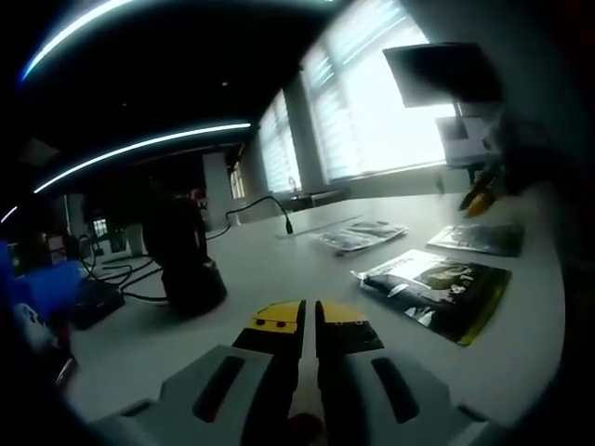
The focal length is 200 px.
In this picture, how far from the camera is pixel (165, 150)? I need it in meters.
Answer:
Pixel (165, 150) sits about 3.725 meters away.
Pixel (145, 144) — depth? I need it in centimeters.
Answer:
279.9 centimeters or so.
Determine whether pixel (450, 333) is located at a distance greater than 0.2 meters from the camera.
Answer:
No.
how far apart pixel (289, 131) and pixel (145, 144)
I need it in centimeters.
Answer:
About 294.2 centimeters, straight-line.
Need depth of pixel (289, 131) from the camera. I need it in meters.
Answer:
About 2.970 meters.
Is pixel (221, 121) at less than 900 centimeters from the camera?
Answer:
Yes.
